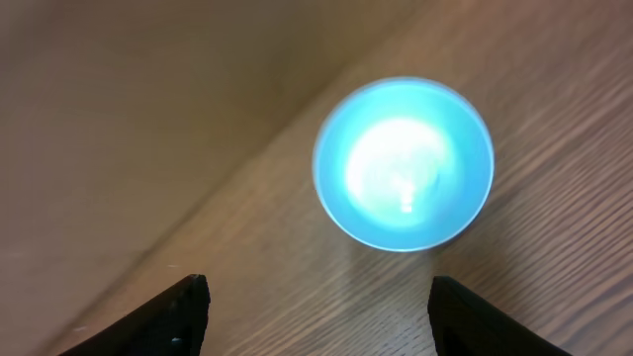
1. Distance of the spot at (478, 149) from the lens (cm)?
23.0
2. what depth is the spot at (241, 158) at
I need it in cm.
30.4
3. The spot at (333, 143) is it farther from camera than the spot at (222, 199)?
no
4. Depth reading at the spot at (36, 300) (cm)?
27.1
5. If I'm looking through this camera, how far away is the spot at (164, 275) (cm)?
31.9
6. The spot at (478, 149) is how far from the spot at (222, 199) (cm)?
22.7
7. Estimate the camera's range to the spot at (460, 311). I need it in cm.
7.5
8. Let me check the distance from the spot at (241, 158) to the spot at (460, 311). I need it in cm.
25.6
